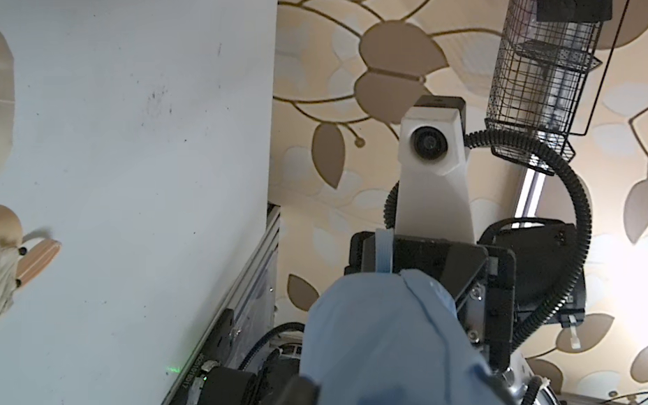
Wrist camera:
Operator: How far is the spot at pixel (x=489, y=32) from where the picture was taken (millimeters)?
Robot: Depth: 618 millimeters.
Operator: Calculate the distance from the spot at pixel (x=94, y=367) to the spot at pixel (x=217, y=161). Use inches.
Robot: Around 8.3 inches.
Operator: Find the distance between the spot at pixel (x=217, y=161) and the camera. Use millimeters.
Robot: I'd estimate 529 millimeters.
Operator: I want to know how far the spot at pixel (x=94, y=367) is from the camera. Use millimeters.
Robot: Estimated at 393 millimeters.
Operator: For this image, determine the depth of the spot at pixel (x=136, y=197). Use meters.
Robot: It's roughly 0.392 meters from the lens.
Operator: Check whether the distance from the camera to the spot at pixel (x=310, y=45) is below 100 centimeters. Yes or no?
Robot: yes
